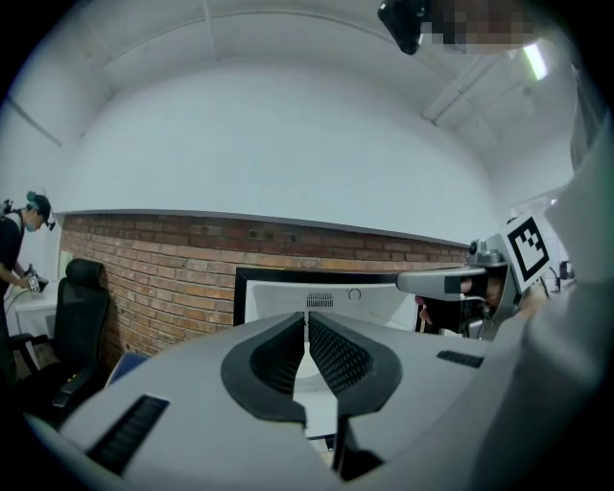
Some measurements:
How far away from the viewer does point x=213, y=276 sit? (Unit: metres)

0.596 metres

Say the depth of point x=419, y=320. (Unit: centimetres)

26.8 centimetres

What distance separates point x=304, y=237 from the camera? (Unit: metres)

0.695 metres

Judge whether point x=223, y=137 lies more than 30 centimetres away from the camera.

yes

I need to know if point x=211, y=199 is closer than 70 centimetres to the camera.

yes

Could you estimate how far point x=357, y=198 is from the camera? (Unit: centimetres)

61.9 centimetres

